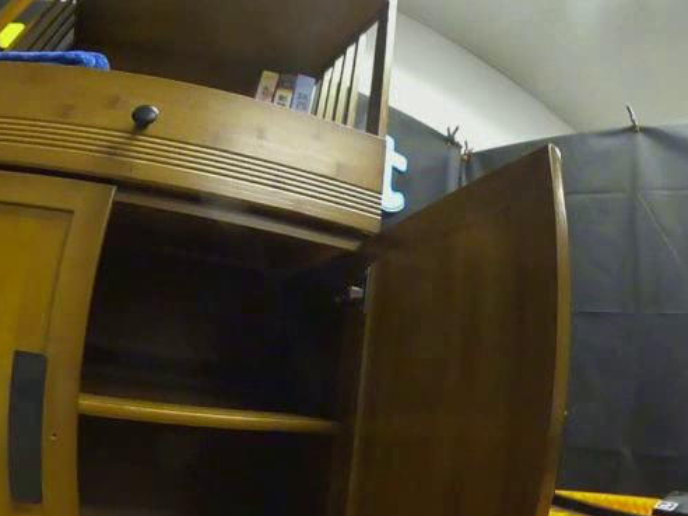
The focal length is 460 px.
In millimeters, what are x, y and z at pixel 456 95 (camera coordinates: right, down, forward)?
(532, -913, 2009)

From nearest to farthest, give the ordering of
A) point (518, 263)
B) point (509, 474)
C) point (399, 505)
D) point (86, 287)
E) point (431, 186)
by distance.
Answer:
point (509, 474), point (518, 263), point (399, 505), point (86, 287), point (431, 186)

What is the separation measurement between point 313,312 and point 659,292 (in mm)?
864

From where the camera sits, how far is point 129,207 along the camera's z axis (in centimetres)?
42.4

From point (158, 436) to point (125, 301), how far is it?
271mm

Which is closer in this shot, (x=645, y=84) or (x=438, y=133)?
(x=438, y=133)

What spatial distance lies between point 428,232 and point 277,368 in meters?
0.497

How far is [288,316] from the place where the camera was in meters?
0.760

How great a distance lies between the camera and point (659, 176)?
3.217 feet

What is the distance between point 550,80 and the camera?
89.34 inches

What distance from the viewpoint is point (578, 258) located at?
110.0 centimetres

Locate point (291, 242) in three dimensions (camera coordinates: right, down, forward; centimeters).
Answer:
(-6.0, -2.1, 51.4)

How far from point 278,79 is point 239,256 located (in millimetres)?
418

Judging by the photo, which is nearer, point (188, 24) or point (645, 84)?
point (188, 24)

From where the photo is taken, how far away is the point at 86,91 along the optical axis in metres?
0.399

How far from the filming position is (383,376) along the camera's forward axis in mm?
407

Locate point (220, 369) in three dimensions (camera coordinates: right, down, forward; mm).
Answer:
(-219, 217, 738)

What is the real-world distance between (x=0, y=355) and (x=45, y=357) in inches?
2.46

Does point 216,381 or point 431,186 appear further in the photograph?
point 431,186

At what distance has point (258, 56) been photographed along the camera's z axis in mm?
866

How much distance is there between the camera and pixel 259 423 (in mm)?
408

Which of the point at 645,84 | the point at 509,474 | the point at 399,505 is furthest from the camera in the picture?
the point at 645,84

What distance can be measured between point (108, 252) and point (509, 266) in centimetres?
65.4
